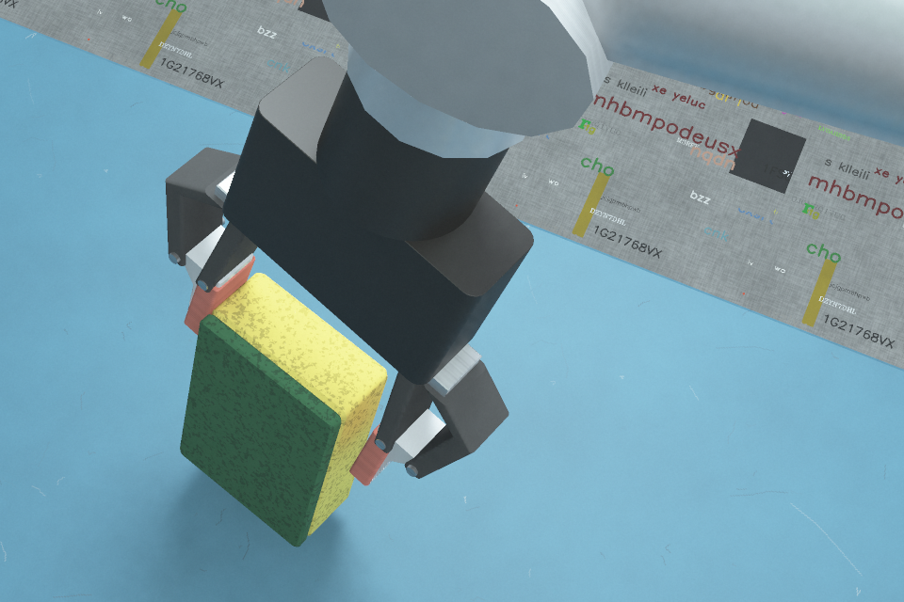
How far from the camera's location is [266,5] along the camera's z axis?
1898 millimetres

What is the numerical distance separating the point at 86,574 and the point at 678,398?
0.878 ft

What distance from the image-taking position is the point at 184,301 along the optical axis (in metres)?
0.803

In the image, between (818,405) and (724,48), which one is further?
(818,405)

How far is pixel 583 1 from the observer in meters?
0.421

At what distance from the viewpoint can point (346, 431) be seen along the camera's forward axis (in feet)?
2.198

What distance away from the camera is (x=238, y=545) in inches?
29.76

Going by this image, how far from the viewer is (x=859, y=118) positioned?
1.279 ft

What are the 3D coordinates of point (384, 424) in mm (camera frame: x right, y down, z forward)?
(-24, 44, 636)

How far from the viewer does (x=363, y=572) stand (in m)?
0.752

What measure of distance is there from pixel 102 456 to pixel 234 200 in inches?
8.48

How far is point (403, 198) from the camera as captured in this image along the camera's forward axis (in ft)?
1.729

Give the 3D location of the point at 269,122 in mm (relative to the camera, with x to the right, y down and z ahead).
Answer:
(-57, -56, 557)

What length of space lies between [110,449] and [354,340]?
0.117 m

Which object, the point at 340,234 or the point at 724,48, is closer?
the point at 724,48

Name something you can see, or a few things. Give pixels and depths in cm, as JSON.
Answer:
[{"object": "sponge", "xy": [279, 407], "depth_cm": 66.8}]

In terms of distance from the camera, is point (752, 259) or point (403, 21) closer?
point (403, 21)

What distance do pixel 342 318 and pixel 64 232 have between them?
26.0 centimetres
